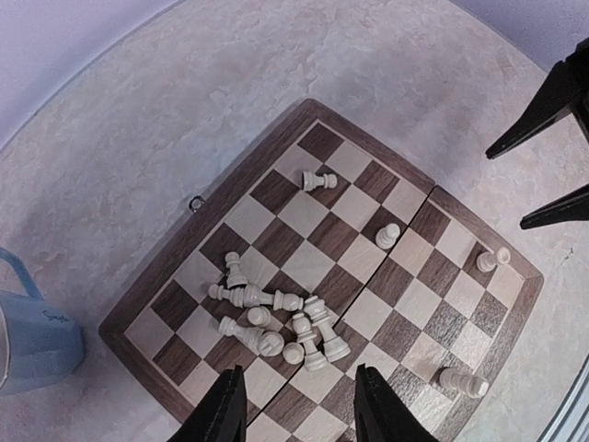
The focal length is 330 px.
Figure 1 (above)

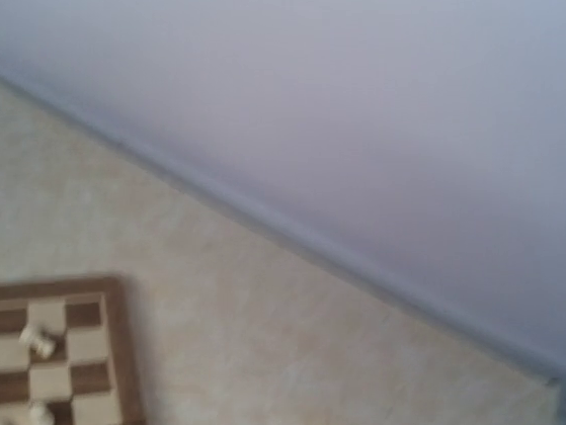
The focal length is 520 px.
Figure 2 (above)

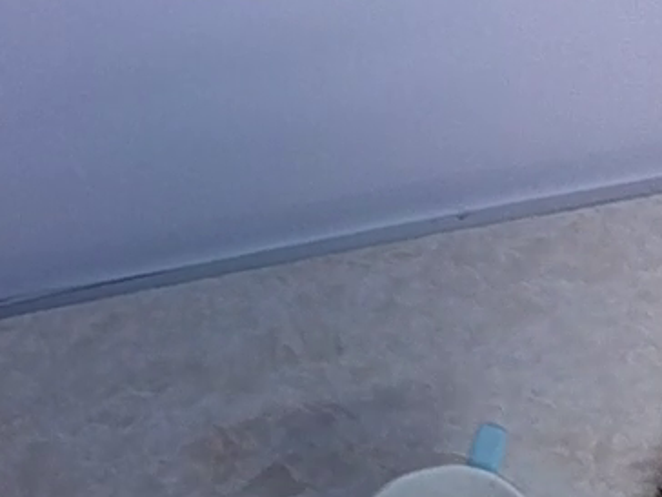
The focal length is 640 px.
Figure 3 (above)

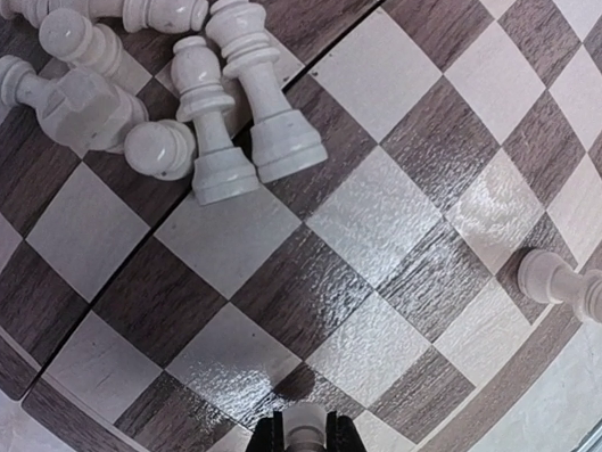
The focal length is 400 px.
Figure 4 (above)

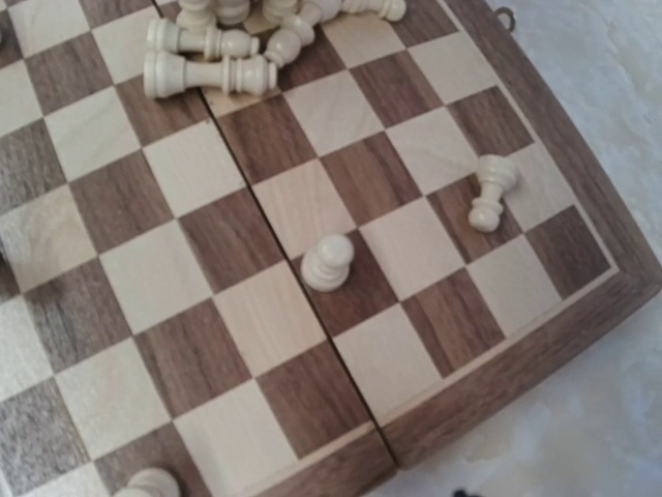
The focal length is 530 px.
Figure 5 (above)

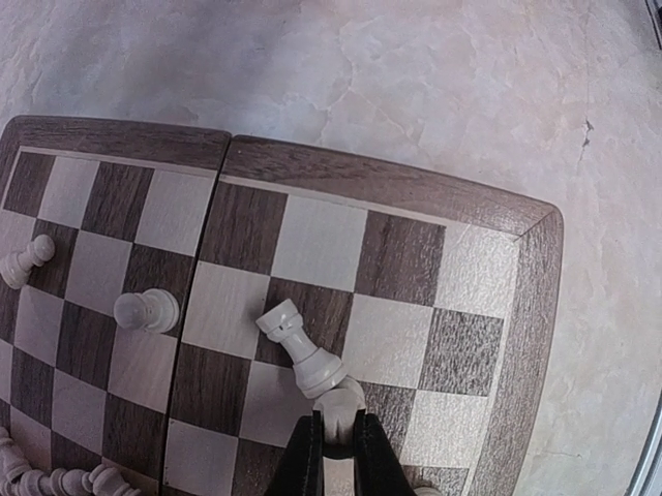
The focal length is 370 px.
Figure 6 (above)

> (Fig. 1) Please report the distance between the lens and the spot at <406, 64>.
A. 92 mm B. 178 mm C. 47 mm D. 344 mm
D. 344 mm
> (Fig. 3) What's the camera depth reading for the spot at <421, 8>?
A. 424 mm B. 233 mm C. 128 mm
A. 424 mm
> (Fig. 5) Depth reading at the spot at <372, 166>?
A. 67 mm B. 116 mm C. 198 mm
C. 198 mm
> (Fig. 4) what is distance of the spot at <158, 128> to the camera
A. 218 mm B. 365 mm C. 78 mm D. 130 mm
C. 78 mm
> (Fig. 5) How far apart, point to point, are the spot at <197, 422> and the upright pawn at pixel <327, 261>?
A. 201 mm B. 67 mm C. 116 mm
B. 67 mm
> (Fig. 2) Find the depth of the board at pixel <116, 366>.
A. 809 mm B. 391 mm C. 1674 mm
B. 391 mm
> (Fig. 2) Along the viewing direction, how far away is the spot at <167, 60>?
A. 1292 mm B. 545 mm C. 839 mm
B. 545 mm
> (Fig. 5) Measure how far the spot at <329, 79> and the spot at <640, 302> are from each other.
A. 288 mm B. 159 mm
B. 159 mm
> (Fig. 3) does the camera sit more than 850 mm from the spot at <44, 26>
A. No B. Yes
A. No
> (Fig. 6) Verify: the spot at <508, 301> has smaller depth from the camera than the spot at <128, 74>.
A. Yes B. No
A. Yes
